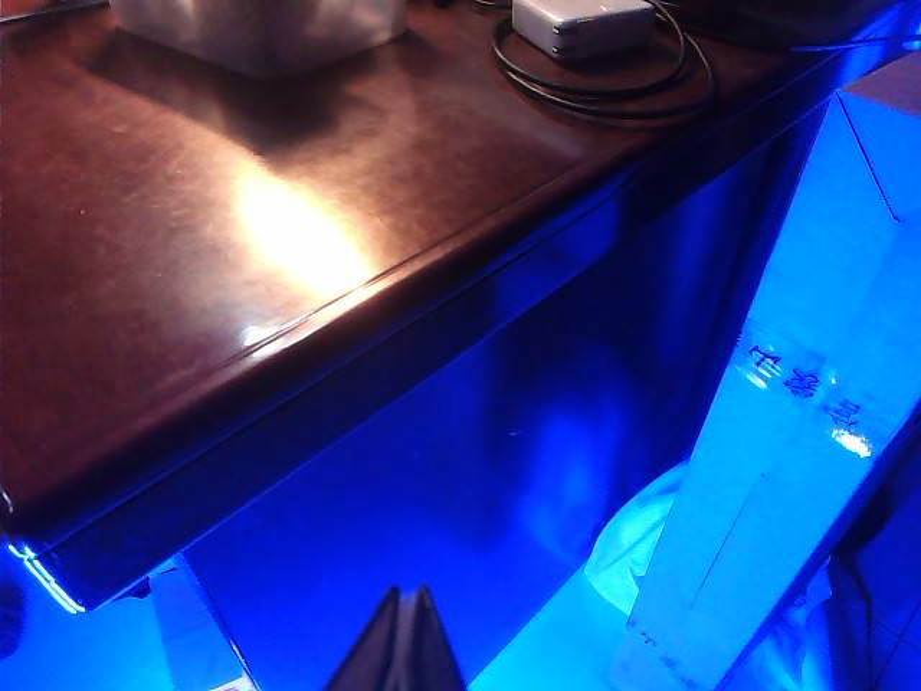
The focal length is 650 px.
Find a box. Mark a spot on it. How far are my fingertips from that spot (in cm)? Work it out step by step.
Where the fingertips would meet: pixel (407, 598), depth ≈ 9.6 cm
Box: pixel (259, 29), depth ≈ 42.4 cm
Ahead = object depth - fingertip depth = 42.4 - 9.6 = 32.8 cm
Right of the fingertips ≈ -12.6 cm
Down from the fingertips ≈ -23.9 cm
Straight-line distance = √(ahead² + right² + down²) = √(32.8² + (-12.6)² + (-23.9)²) = 42.5 cm
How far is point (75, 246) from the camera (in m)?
0.302
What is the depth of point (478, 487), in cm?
58.6
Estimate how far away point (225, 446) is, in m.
0.243
